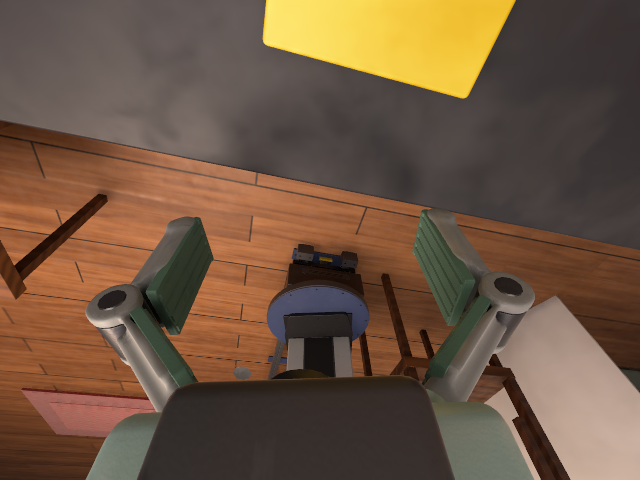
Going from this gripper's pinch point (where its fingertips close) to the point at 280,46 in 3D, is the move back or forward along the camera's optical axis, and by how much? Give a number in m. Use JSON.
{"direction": "back", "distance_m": 0.028}

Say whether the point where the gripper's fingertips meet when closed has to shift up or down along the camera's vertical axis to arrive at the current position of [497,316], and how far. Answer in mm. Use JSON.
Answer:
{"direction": "down", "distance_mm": 26}

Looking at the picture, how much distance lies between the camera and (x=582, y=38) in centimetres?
11.2

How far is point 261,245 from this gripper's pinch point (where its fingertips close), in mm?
1184

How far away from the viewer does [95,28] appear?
107mm

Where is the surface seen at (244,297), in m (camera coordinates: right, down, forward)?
(-0.386, 0.294, 1.499)

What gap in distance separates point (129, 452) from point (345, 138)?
126 millimetres

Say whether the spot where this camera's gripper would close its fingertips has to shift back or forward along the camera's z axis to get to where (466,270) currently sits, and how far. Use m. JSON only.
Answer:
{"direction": "back", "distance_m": 0.038}

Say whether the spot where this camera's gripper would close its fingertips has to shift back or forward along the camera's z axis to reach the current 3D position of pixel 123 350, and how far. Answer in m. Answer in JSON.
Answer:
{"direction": "back", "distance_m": 0.050}

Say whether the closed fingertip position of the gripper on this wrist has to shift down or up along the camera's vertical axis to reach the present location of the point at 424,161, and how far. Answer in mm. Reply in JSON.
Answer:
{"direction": "up", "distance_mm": 35}

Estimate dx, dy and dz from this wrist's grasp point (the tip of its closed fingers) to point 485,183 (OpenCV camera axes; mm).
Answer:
(88, -26, 13)

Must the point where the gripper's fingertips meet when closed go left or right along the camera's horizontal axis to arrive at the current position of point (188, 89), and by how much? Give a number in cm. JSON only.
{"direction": "left", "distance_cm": 5.0}

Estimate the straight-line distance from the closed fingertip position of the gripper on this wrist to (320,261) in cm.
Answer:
119.0

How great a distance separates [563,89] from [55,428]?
359.7 cm

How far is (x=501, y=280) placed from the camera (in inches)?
3.62

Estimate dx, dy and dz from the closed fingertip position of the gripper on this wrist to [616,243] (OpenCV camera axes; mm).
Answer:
(182, 5, 40)

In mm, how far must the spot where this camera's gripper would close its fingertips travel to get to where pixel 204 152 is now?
63

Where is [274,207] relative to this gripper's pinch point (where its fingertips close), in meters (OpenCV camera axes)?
(-0.178, -0.127, 1.038)

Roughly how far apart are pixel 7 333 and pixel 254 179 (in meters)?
1.77

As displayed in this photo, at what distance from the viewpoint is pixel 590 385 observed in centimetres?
126.2
